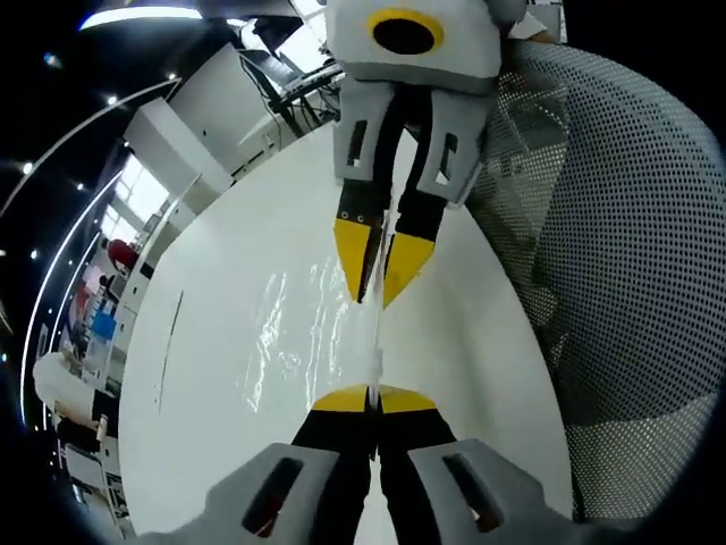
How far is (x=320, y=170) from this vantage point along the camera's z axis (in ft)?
1.38

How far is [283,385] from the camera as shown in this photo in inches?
8.15

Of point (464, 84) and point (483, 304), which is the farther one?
point (483, 304)

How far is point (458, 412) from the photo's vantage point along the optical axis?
0.14 meters

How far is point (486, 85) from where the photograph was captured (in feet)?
0.25

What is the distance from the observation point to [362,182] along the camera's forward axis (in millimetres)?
127

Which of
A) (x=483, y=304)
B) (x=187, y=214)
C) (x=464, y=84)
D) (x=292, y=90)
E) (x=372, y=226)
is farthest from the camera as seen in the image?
(x=187, y=214)

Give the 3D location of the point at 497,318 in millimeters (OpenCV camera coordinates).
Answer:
(94, 32, 158)

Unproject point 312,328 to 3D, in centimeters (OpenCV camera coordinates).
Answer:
(-5.6, 5.3, 22.8)

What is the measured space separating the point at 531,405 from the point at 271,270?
325 millimetres

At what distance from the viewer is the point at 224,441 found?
0.640ft

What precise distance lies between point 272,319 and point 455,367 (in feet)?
0.67

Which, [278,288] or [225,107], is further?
[225,107]

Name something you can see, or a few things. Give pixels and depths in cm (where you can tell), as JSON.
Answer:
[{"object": "clear plastic zip bag", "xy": [284, 329]}, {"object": "grey mesh office chair", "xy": [613, 250]}, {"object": "white table", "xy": [465, 341], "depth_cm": 16.1}]

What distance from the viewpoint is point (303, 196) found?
15.27 inches

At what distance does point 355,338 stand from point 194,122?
5.12m

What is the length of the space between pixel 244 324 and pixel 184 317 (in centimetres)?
25.3

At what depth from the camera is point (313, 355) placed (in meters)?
0.21
